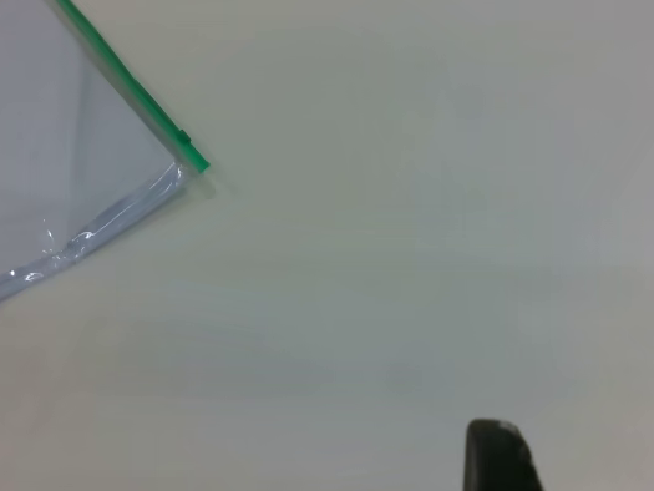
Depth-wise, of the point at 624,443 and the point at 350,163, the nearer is the point at 624,443.
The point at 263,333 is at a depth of 0.52 metres.
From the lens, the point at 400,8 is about 0.70 metres away.
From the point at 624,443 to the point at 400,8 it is 0.42 metres.
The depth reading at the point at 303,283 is 0.54 metres.
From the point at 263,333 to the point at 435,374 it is 0.12 metres.
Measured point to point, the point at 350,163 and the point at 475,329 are 0.17 metres apart.
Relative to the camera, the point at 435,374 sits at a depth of 0.50 metres.
